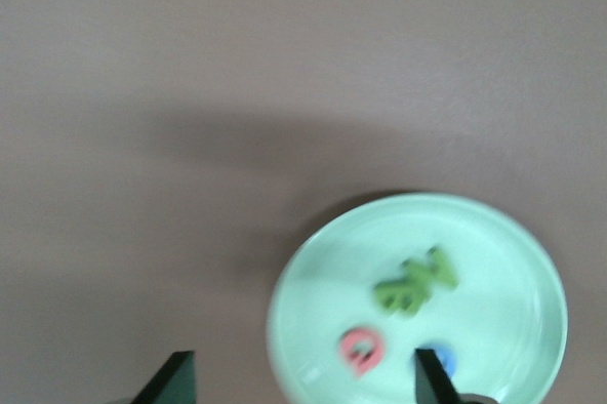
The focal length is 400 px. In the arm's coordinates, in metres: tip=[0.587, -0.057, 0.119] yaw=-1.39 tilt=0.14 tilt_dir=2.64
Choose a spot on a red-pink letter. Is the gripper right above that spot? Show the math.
Red-pink letter: pixel (359, 350)
Going straight down, the gripper lands at: (328, 261)
Error right in the picture ≈ 0.021 m
Error up in the picture ≈ -0.072 m
Picture right, in the arm's axes = (cos(yaw), sin(yaw)) = (cos(-1.39), sin(-1.39)) = (0.180, -0.984)
Picture up, in the arm's axes = (-sin(yaw), cos(yaw)) = (0.984, 0.180)
Move = error right · picture right + error up · picture up = 0.021 · (0.180, -0.984) + (-0.072) · (0.984, 0.180) = (-0.067, -0.034) m
New position = tip + move = (0.587, -0.057) + (-0.067, -0.034) = (0.520, -0.091) m
Length of the move = √((-0.067)² + (-0.034)²) = 0.075 m
Lined up (within 0.02 m)? 0.075 ≥ 0.02, so no
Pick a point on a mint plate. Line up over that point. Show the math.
Mint plate: pixel (502, 275)
Going straight down, the gripper lands at: (328, 261)
Error right in the picture ≈ 0.121 m
Error up in the picture ≈ -0.010 m
Picture right, in the arm's axes = (cos(yaw), sin(yaw)) = (cos(-1.39), sin(-1.39)) = (0.180, -0.984)
Picture up, in the arm's axes = (-sin(yaw), cos(yaw)) = (0.984, 0.180)
Move = error right · picture right + error up · picture up = 0.121 · (0.180, -0.984) + (-0.010) · (0.984, 0.180) = (0.012, -0.121) m
New position = tip + move = (0.587, -0.057) + (0.012, -0.121) = (0.599, -0.178) m
Length of the move = √(0.012² + (-0.121)²) = 0.122 m
Lined up before moving (within 0.02 m)? 0.122 ≥ 0.02, so no
